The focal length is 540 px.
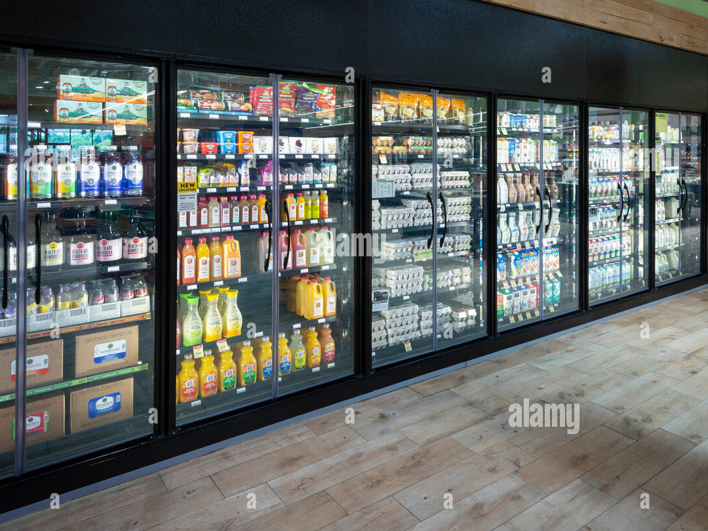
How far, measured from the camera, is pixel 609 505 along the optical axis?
102 inches

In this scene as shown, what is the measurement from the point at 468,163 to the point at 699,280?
186 inches

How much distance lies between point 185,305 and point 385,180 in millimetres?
1751

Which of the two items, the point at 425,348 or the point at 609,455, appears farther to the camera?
the point at 425,348

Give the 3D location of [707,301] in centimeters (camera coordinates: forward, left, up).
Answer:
(681, -448, -45)

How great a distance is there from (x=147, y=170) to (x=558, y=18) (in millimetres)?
4153

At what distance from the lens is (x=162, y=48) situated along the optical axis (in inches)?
114

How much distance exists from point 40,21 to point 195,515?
246cm

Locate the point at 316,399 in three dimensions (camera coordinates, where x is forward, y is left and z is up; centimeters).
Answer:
(362, 26, -91)

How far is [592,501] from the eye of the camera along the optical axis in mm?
2623

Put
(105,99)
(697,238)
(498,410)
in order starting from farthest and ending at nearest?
(697,238)
(498,410)
(105,99)

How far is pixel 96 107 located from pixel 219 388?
5.93 ft

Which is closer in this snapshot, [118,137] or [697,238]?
[118,137]

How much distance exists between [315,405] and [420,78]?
99.3 inches

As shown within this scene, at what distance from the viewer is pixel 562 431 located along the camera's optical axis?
3.38 metres

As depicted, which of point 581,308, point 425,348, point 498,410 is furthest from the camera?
point 581,308

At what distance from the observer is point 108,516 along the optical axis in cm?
255

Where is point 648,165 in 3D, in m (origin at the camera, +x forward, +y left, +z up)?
(6.59, -3.59, 1.22)

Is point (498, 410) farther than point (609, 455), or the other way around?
point (498, 410)

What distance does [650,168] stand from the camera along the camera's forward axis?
21.6 feet

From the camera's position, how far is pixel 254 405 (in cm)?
337

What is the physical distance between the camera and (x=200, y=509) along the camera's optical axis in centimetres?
260

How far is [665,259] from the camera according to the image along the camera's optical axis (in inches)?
278
